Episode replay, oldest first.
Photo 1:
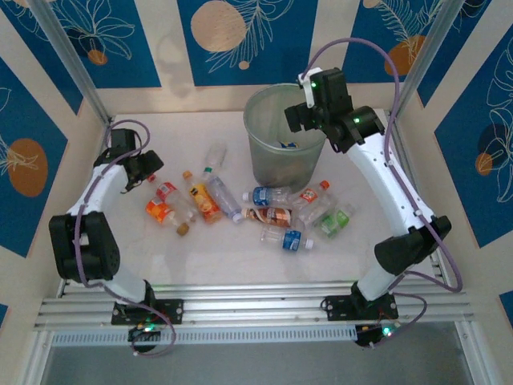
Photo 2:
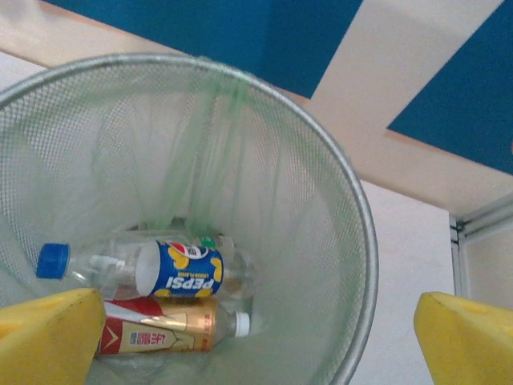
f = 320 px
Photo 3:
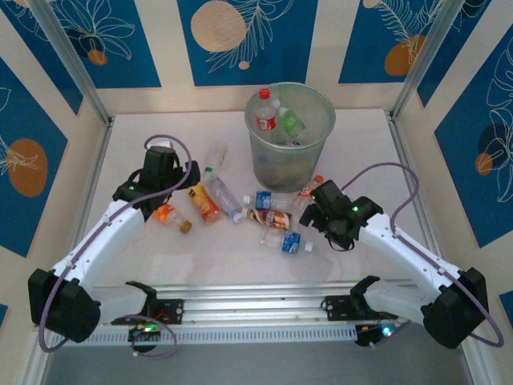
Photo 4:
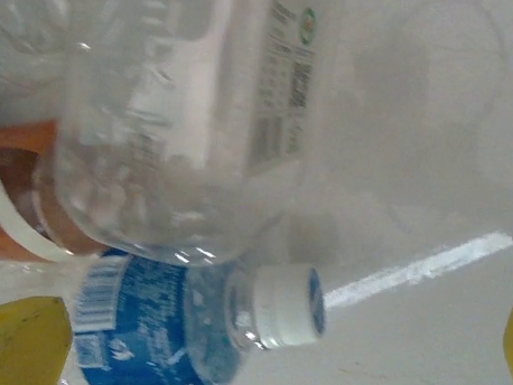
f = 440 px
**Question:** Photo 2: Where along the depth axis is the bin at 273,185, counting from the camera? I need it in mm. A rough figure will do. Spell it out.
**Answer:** three hundred millimetres

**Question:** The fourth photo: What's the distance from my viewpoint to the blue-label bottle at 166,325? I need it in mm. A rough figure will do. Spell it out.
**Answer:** one hundred fifty-nine millimetres

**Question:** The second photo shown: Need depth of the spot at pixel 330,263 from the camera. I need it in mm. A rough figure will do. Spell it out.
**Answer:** two hundred thirty-three millimetres

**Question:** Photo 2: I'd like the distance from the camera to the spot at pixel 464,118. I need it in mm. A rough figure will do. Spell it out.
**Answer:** four hundred thirty millimetres

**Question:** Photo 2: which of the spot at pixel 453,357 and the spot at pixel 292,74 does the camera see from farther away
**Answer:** the spot at pixel 292,74

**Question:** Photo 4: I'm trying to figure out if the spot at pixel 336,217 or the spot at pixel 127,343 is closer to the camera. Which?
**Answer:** the spot at pixel 127,343

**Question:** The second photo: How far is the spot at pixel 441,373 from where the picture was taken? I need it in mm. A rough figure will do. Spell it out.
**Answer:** eighty-two millimetres

